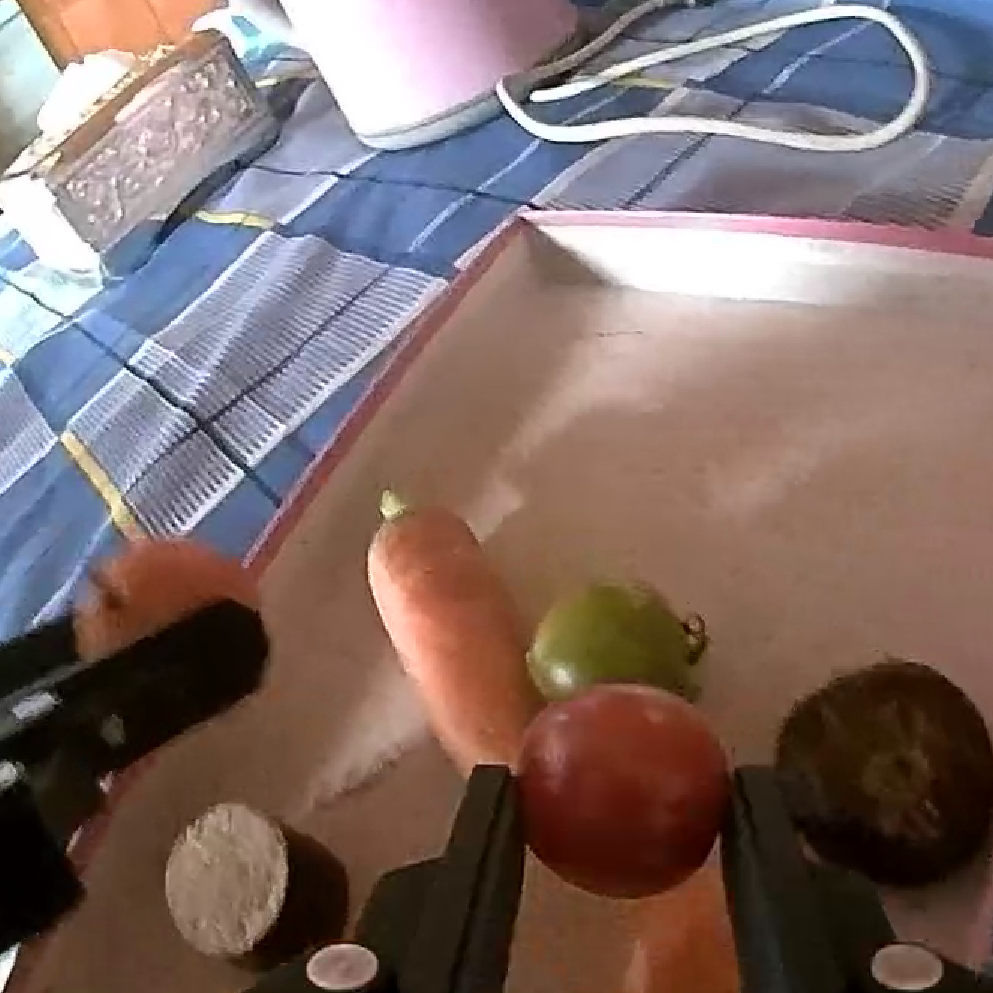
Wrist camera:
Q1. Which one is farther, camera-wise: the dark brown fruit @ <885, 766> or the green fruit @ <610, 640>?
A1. green fruit

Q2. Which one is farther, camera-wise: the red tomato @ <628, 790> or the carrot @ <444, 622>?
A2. carrot

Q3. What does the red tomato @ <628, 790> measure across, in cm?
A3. 2.6

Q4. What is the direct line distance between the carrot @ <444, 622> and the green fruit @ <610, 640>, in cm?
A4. 4.0

